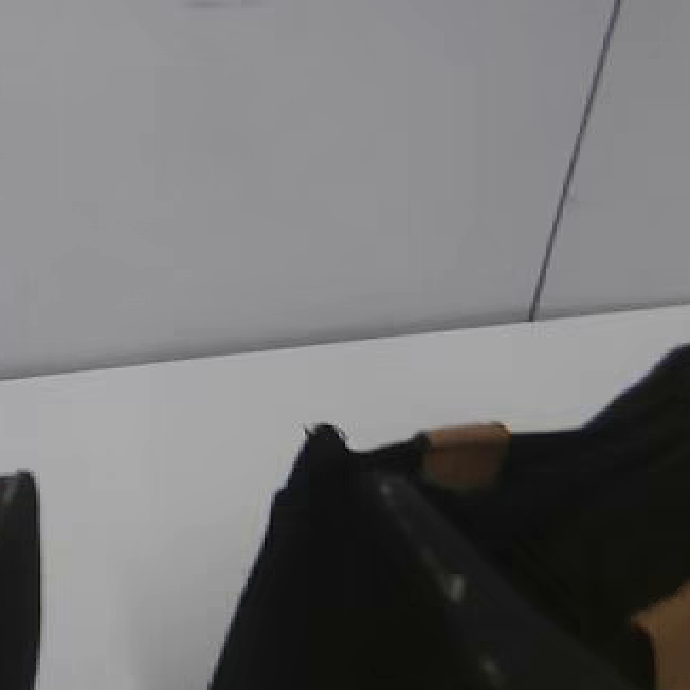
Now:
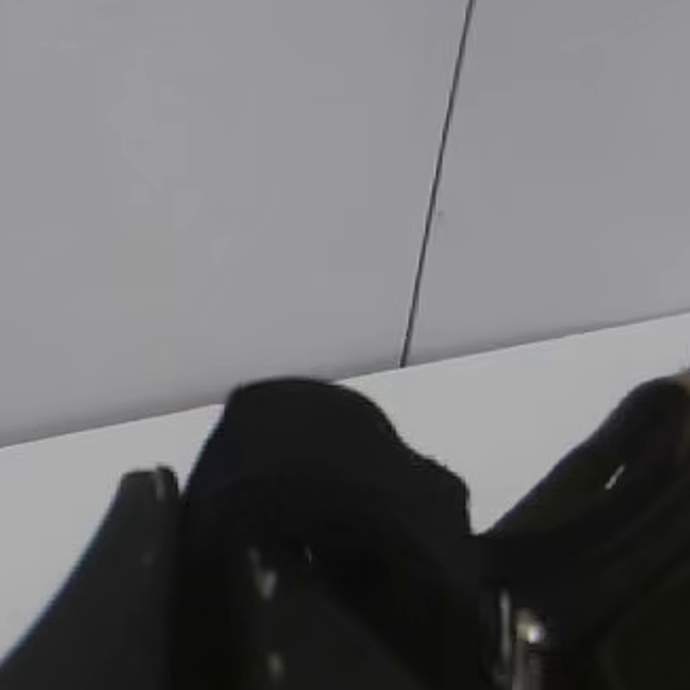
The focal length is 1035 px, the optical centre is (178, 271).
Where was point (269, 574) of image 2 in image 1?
on the gripper
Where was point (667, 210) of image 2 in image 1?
out of view
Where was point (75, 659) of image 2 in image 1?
on the gripper
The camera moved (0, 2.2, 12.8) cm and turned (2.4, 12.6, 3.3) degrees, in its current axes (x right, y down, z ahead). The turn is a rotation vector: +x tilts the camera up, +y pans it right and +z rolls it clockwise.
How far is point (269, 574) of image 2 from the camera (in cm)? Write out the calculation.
Match in image 1: it moves with the camera, so can't triangulate
Estimated depth ~ 9.2 cm
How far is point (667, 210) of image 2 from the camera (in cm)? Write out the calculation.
Match in image 1: out of view, so can't triangulate
Estimated depth ~ 67.4 cm
